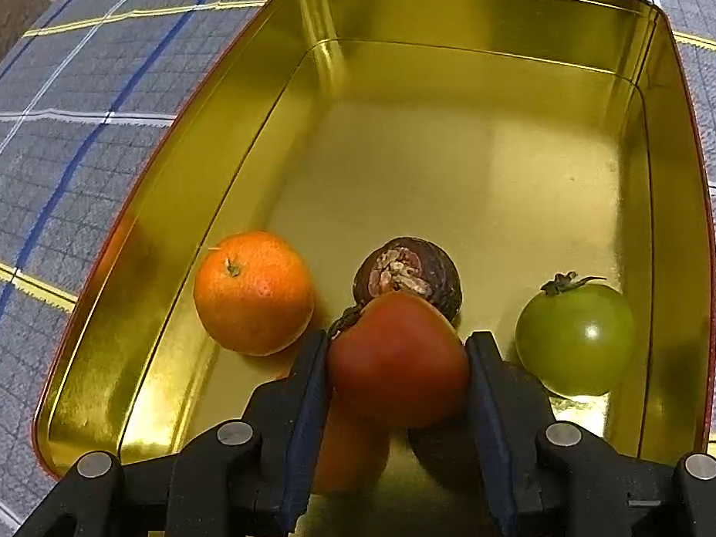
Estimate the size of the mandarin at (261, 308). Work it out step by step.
Actual span ≈ 4.1 cm
Edge pixels: (226, 237), (282, 350)
Span in the image = √((282 - 226)² + (350 - 237)²) = 126 px
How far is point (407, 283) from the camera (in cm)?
14.3
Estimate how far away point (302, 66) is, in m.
0.231
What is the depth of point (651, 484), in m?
0.064
